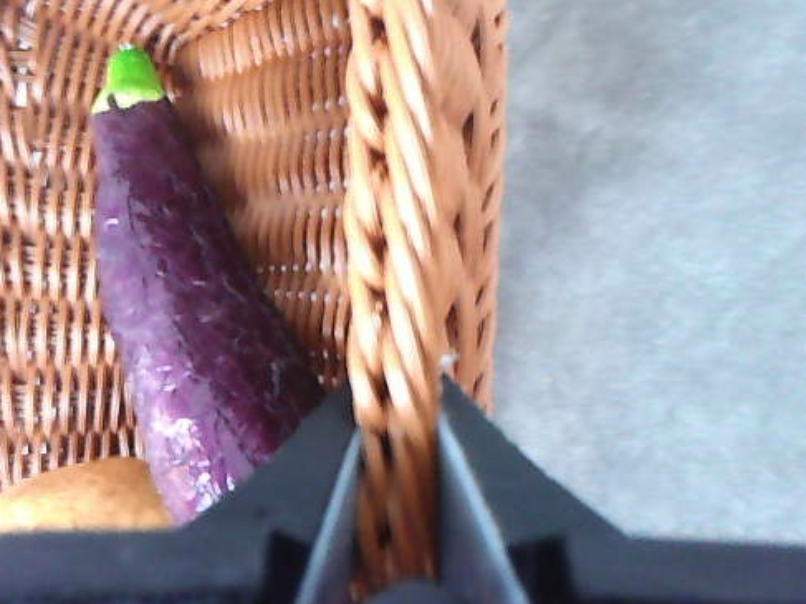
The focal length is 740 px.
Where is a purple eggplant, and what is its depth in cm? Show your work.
Pixel: (187, 316)
Edge pixels: (110, 334), (248, 261)
Apparent span = √((248 - 110)² + (334 - 261)²) = 156 px
True span ≈ 4.2 cm
Depth = focal length × true span / apparent span = 740 × 4.2 / 156 = 19.9 cm
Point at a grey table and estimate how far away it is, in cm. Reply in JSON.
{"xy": [692, 182], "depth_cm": 24.8}
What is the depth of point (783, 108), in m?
0.237
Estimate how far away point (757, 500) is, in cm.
22.5
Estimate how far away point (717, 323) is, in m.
0.238
